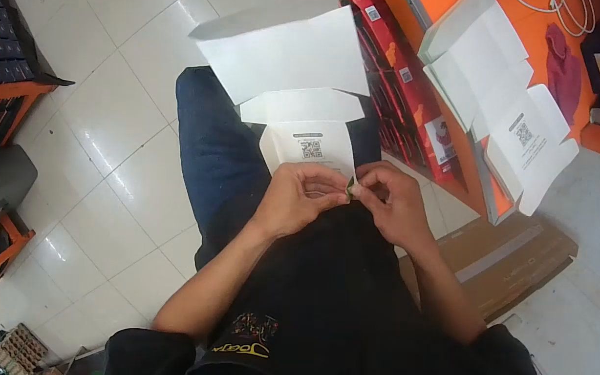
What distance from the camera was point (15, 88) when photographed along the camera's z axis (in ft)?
2.266

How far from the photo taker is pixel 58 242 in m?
1.193

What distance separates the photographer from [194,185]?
513 mm

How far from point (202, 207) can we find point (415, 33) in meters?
0.438

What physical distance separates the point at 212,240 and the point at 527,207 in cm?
52.2

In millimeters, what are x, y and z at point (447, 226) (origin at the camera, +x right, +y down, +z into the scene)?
(762, 189, 1402)

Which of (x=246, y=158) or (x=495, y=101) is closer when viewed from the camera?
(x=495, y=101)

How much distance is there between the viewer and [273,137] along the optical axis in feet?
1.354

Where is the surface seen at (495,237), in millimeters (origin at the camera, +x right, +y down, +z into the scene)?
(960, 226, 1219)

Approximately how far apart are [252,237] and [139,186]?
3.260ft

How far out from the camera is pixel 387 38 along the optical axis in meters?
0.449

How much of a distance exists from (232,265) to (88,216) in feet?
4.071

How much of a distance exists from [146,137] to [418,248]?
3.595 ft

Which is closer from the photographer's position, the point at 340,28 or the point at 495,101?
the point at 340,28

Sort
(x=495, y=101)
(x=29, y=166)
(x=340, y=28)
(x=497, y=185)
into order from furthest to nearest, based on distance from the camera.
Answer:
(x=29, y=166)
(x=497, y=185)
(x=495, y=101)
(x=340, y=28)

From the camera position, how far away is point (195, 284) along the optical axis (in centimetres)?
34.9

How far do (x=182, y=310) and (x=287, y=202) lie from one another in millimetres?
193

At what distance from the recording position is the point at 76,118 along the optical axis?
100.7 centimetres

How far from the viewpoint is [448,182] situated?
1.797 ft

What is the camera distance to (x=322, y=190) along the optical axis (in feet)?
1.378

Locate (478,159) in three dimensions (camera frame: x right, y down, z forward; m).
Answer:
(0.265, -0.043, 0.385)

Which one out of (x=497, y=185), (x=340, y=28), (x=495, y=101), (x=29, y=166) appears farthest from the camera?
(x=29, y=166)
